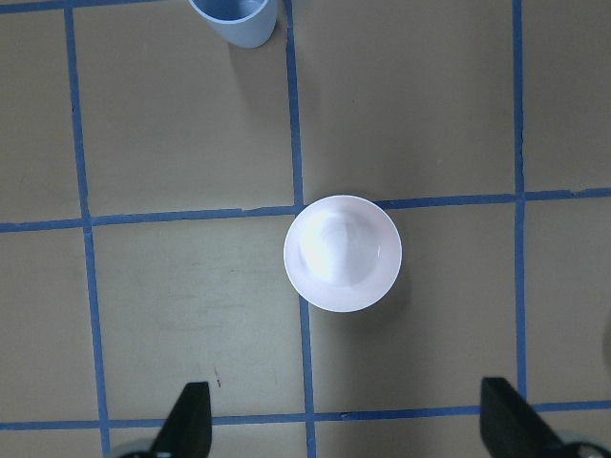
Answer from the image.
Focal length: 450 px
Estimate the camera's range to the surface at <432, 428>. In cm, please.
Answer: 50.3 centimetres
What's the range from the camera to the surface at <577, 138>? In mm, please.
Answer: 471 millimetres
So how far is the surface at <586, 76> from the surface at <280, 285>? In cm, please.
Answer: 39.2 centimetres
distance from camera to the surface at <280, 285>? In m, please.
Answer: 0.494 metres
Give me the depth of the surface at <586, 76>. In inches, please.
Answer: 18.3 inches
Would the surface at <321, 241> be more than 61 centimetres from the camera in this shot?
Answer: no
